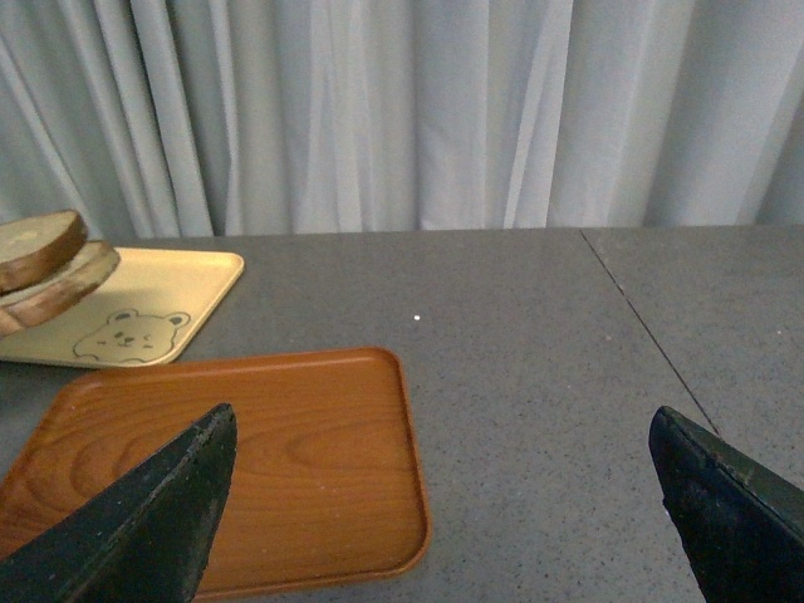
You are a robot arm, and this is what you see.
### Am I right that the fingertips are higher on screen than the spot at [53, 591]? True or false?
true

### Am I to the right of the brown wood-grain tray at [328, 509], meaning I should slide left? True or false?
true

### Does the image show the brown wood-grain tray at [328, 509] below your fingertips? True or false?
true

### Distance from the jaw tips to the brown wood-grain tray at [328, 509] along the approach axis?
15.4 cm

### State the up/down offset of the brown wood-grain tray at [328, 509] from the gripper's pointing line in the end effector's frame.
22.6 cm down

